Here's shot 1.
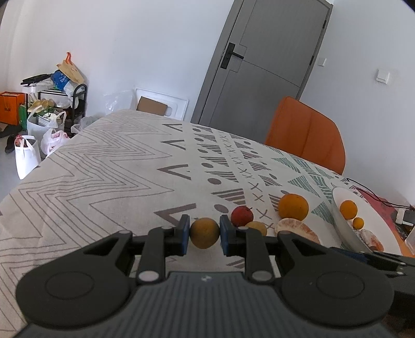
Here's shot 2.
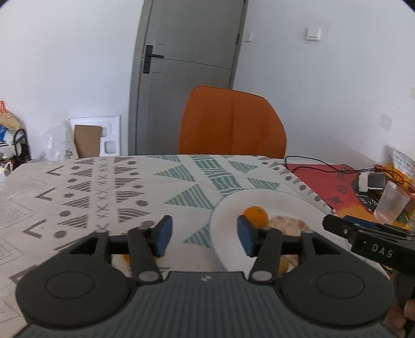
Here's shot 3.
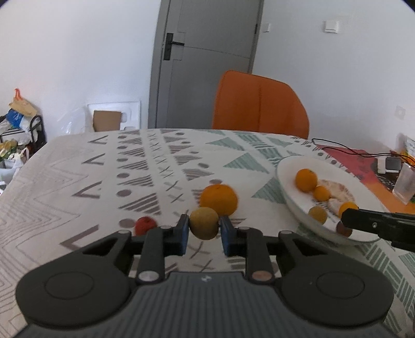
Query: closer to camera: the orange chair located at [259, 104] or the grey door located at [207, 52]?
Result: orange chair
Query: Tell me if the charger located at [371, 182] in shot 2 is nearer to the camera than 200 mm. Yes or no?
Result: No
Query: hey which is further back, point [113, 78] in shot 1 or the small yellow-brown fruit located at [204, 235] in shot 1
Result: point [113, 78] in shot 1
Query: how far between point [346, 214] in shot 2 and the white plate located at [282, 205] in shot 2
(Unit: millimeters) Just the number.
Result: 216
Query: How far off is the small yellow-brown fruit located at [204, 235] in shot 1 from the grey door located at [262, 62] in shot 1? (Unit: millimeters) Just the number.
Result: 1669
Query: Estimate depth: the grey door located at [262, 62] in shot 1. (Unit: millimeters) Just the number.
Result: 1390
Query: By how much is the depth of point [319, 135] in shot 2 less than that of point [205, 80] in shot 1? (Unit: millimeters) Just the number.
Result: 585
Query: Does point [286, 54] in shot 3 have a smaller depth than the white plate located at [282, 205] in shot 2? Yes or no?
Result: No
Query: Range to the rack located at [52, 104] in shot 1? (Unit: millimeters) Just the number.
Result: 1181
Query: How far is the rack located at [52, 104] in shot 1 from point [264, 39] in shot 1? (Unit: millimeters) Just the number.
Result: 1883
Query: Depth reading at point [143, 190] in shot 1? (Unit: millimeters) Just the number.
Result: 198
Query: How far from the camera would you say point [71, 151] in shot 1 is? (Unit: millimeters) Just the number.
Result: 209
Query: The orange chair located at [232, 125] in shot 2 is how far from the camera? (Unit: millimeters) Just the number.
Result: 762
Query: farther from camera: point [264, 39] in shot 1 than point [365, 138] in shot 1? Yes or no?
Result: Yes
